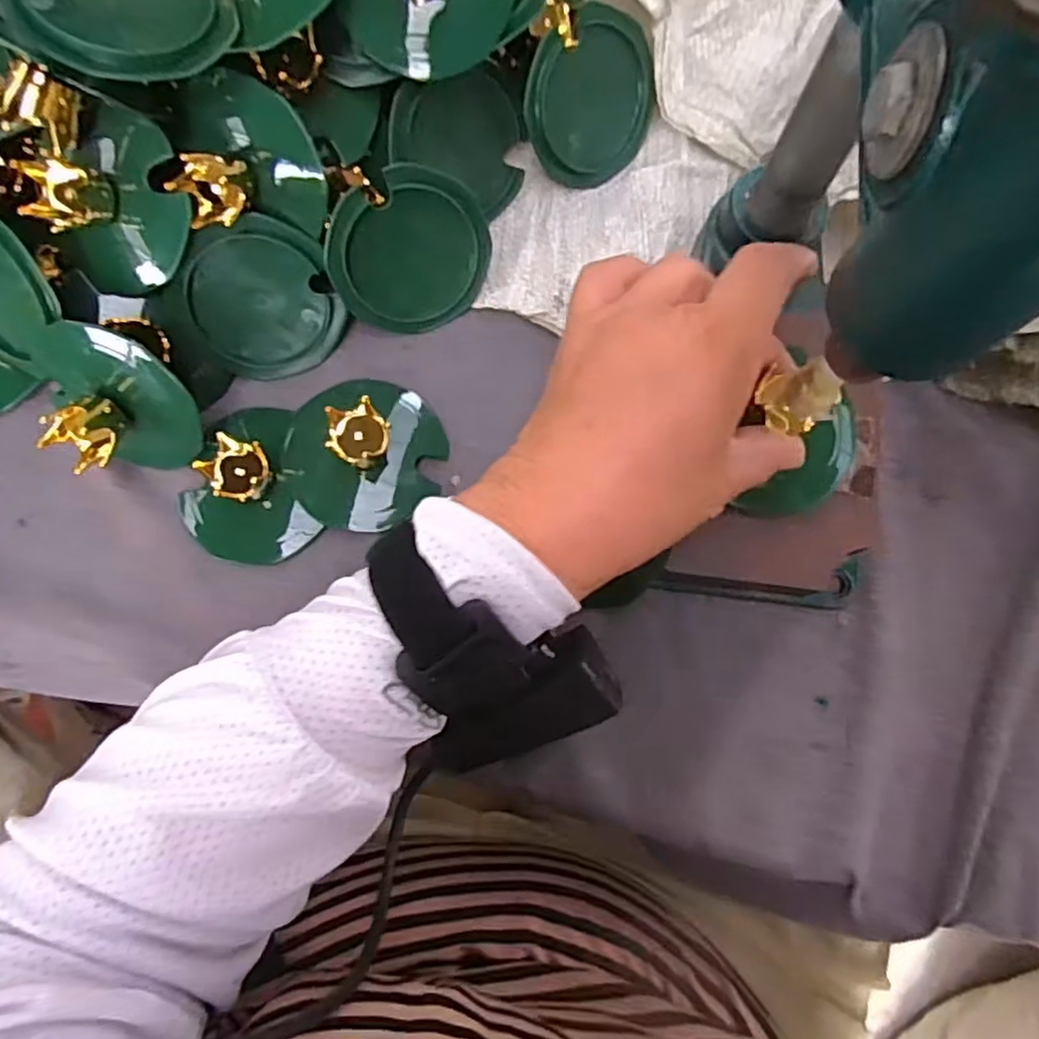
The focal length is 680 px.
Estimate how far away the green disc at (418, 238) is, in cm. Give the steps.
Endpoints: (409, 163), (409, 334)
Actual size ≈ 8.1 cm
Apparent size = 334 - 163 = 171 px
Distance from the camera = focal length * actual size / apparent size = 680 * 8.1 / 171 = 32.2 cm
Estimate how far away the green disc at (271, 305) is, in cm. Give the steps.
Endpoints: (240, 217), (304, 372)
Actual size ≈ 7.8 cm
Apparent size = sqrt((304 - 240)^2 + (372 - 217)^2) = 168 px
Distance from the camera = focal length * actual size / apparent size = 680 * 7.8 / 168 = 31.6 cm
